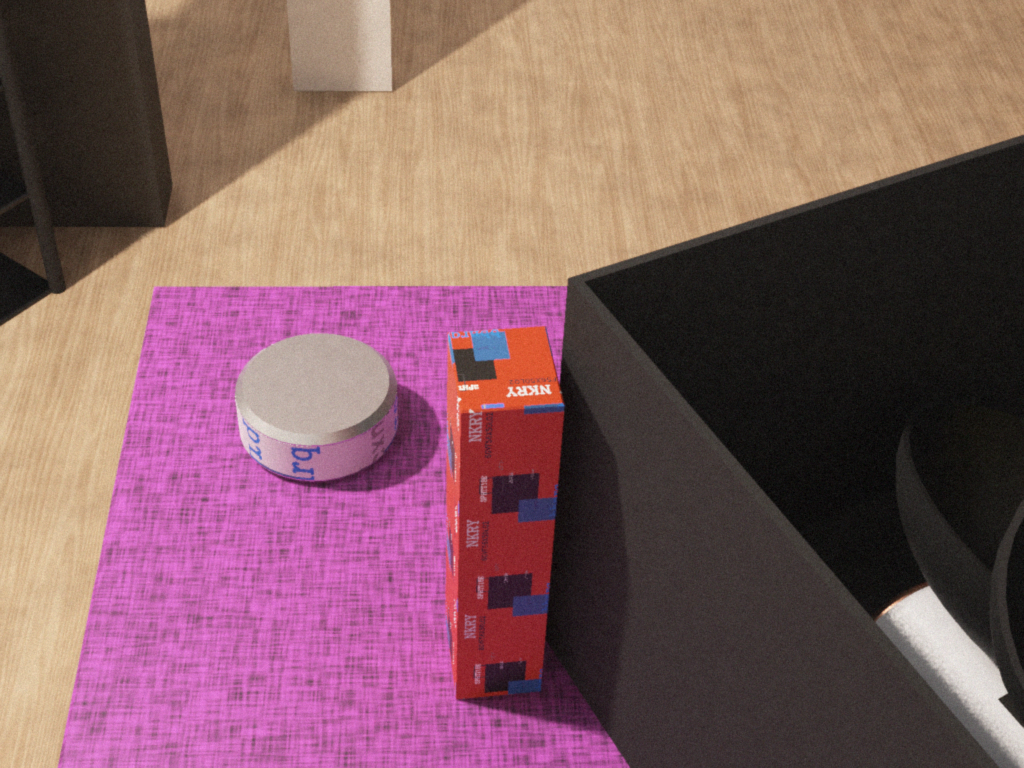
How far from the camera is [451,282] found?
80.16 inches

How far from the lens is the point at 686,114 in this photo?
2.353m

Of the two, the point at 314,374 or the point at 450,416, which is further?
the point at 314,374

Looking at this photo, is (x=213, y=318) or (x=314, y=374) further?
(x=213, y=318)

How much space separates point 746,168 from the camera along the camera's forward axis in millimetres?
2253

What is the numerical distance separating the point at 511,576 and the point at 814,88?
1937mm

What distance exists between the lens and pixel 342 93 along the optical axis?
2362 mm

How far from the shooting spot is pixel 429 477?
789 millimetres

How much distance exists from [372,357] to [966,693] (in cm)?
35.0

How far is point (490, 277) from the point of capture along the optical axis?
6.715ft

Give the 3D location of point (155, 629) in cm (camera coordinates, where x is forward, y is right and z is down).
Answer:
(71.2, -17.0, 11.7)

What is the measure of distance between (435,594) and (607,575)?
0.451ft

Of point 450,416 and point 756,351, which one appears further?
point 756,351

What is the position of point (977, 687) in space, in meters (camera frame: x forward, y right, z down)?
(0.624, 0.194, 0.127)

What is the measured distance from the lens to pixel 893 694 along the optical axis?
1.474 feet

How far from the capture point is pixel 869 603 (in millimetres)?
735

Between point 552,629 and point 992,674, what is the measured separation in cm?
19.8
